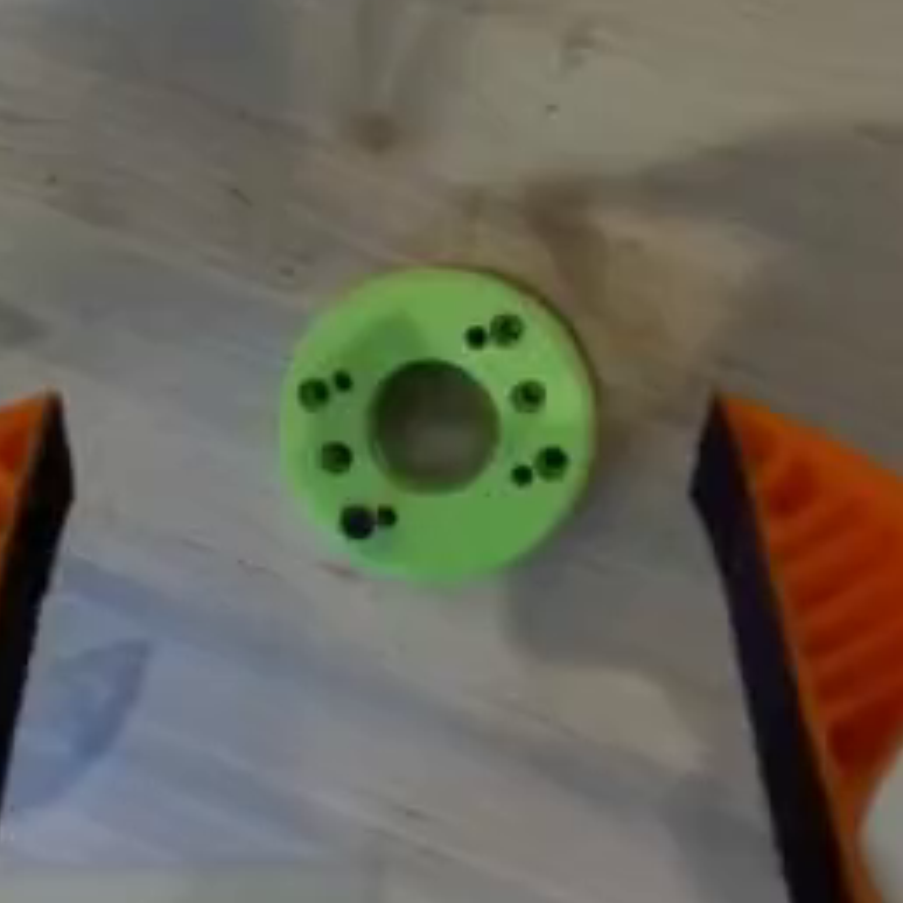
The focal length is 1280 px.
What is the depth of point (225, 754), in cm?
39.9
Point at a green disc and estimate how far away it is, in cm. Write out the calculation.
Pixel: (439, 411)
Opposite edges: (281, 425), (593, 425)
Size in pixels = 593 - 281 = 312 px
True size: about 8.7 cm
Depth = focal length * true size / size in pixels = 1280 * 8.7 / 312 = 35.7 cm
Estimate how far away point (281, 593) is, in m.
0.390
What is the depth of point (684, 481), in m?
0.361
